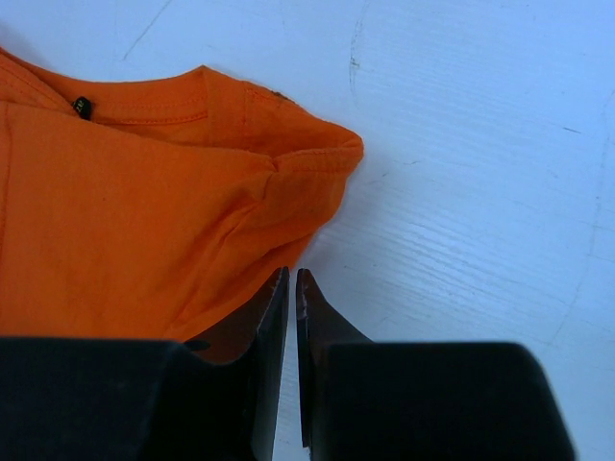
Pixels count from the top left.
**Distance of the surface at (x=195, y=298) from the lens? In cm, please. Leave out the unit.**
17.6

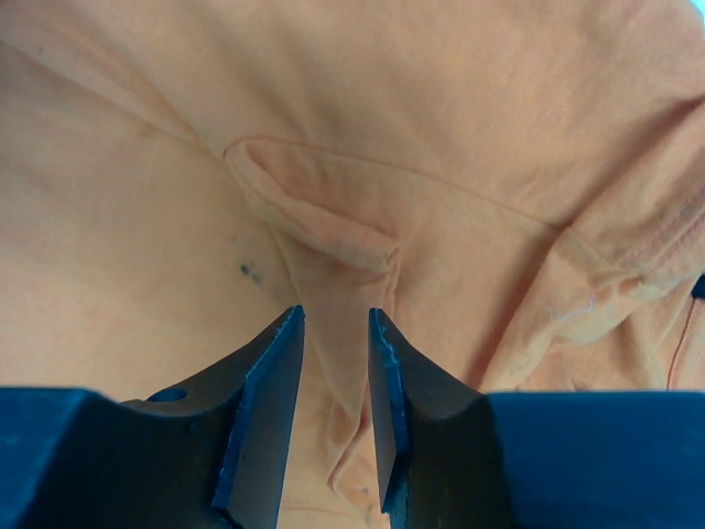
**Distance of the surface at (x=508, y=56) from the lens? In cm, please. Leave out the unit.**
15.1

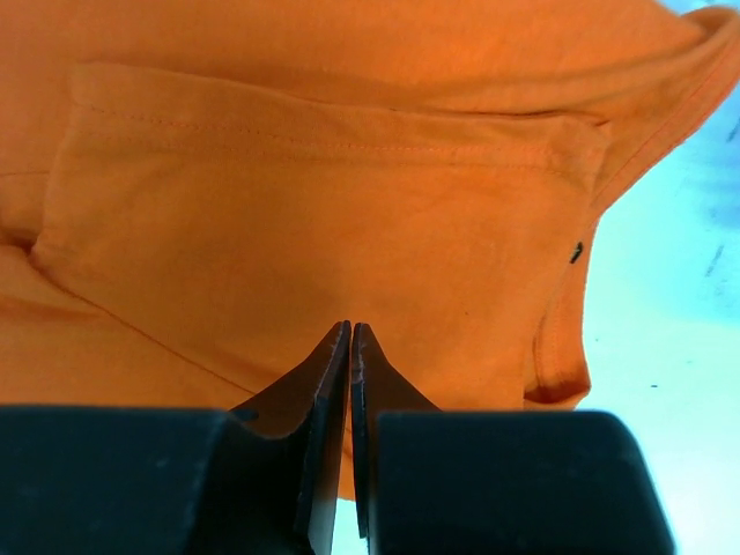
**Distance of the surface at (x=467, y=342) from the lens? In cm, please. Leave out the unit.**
17.0

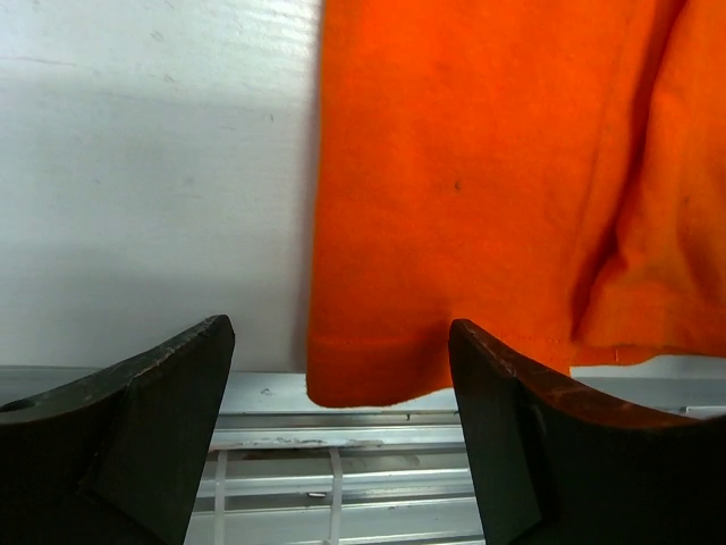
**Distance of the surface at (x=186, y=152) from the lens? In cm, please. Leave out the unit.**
12.9

